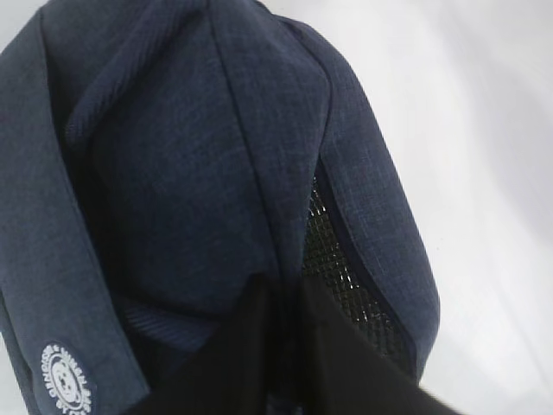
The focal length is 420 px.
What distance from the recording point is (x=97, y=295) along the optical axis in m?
0.126

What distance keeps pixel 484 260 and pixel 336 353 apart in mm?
442

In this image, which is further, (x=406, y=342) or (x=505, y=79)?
(x=505, y=79)

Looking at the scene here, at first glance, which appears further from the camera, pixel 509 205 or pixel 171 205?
pixel 509 205

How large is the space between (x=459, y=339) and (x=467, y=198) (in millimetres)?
151

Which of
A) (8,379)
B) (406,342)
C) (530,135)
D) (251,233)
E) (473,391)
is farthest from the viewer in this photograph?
(530,135)

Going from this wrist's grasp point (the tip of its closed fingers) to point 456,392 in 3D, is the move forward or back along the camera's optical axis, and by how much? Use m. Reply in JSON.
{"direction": "forward", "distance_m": 0.288}

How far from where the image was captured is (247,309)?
9.6 centimetres

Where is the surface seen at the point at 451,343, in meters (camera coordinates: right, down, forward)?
(0.171, 0.147, 0.420)

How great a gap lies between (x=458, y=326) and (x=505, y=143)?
23.7cm

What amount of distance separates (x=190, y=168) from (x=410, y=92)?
15.98 inches

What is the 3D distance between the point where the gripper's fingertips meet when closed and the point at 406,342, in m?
0.076

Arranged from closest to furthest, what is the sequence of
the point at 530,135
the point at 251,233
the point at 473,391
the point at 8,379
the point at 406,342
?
the point at 251,233 → the point at 406,342 → the point at 8,379 → the point at 473,391 → the point at 530,135

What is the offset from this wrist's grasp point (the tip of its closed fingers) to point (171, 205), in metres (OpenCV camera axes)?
(-0.033, -0.028, 0.002)

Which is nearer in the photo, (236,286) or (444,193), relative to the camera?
(236,286)

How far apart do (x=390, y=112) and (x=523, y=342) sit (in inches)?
11.22

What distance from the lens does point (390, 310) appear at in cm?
16.9

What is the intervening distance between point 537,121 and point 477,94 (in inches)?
4.31

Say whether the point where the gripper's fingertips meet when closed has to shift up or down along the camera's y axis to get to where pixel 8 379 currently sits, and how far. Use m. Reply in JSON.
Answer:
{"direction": "down", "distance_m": 0.080}

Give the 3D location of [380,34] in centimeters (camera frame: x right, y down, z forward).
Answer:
(11.4, -17.6, 47.1)

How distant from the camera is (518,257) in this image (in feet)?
1.603

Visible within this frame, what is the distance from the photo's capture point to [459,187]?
18.55 inches

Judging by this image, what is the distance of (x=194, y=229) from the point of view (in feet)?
0.395

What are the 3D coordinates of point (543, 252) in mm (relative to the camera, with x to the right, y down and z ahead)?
(317, 70, 510)

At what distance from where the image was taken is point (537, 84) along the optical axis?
58.1 centimetres

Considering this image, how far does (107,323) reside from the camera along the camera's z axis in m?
0.124

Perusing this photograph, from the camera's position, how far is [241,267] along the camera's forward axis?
116 mm
